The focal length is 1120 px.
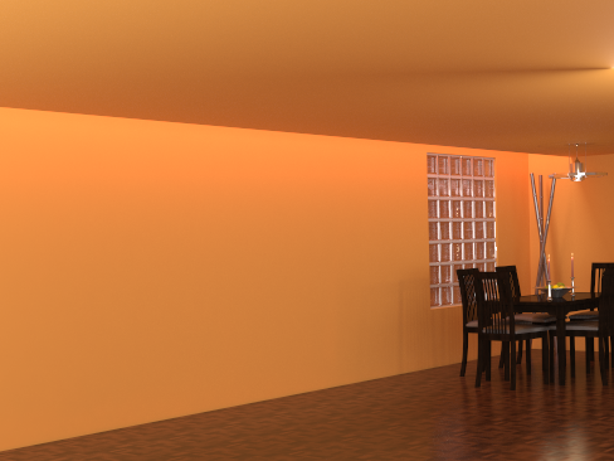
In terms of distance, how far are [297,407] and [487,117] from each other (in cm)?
213

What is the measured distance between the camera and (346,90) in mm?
5071

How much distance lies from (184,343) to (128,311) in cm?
49

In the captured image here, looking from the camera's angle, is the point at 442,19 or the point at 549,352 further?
the point at 549,352

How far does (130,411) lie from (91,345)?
49cm

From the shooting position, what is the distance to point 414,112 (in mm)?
6061

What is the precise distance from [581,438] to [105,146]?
3.05 metres

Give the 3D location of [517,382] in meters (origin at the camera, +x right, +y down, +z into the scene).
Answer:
(1.49, 1.07, 7.86)

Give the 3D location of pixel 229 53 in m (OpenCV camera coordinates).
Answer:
(-0.28, -0.63, 4.02)

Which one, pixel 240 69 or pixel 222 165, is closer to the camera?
pixel 240 69

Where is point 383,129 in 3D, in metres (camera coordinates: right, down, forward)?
(0.47, -0.62, 6.91)

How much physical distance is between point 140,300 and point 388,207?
259cm

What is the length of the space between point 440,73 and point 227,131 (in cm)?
268

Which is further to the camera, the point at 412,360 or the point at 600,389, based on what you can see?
the point at 412,360

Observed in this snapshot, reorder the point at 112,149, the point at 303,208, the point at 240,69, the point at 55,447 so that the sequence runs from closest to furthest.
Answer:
the point at 240,69 → the point at 55,447 → the point at 112,149 → the point at 303,208

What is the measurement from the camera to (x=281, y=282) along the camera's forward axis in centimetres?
748

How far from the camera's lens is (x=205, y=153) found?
274 inches

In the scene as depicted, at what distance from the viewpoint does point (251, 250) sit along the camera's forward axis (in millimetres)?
7260

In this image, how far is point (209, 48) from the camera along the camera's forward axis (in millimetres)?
3901

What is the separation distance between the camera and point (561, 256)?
9983 millimetres

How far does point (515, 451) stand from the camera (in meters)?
5.32

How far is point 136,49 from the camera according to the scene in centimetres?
388

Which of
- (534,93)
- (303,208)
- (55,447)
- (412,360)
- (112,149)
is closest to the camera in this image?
(534,93)
